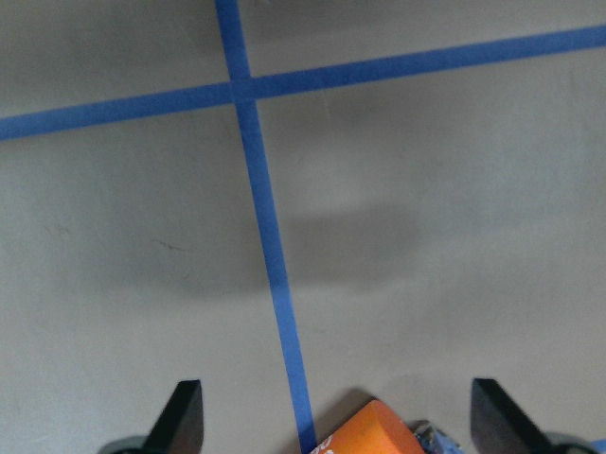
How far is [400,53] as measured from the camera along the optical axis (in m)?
0.203

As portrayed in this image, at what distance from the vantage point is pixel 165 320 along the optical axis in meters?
0.230

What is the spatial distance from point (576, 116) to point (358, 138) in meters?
0.109

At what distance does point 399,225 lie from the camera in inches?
8.81

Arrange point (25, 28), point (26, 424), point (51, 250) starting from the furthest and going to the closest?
point (26, 424) → point (51, 250) → point (25, 28)

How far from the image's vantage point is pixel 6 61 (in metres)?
0.195

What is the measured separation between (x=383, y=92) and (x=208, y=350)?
160 millimetres

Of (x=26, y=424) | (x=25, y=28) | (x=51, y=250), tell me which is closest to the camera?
(x=25, y=28)

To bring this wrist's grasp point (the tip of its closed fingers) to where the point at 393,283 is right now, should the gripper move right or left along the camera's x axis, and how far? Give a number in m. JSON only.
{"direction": "right", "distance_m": 0.034}

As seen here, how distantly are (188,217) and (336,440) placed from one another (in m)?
0.136

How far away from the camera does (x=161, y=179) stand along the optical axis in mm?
211

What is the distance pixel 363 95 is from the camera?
0.207 meters

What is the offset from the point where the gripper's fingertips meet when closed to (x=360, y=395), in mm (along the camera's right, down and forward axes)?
(18, 37, 86)

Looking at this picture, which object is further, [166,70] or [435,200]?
[435,200]

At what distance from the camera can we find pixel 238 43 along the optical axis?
0.198 m

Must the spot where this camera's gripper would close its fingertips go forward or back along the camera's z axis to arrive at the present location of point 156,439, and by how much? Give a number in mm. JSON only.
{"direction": "back", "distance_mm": 49}

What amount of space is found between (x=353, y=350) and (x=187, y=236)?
0.108 m

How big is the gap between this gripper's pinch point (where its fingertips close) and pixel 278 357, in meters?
0.082

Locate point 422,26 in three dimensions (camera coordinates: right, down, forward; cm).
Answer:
(5.3, -9.2, 20.1)

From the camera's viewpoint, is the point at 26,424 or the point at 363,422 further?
the point at 26,424

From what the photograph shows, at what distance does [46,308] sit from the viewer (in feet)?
0.740

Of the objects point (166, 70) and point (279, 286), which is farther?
point (279, 286)

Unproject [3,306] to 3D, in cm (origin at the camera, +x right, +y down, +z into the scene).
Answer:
(-15.6, 4.1, 22.4)

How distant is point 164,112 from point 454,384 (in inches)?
8.38

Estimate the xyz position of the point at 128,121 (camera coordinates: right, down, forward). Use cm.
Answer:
(-8.3, -4.9, 20.4)

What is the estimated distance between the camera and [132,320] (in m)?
0.229

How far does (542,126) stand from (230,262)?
16.9cm
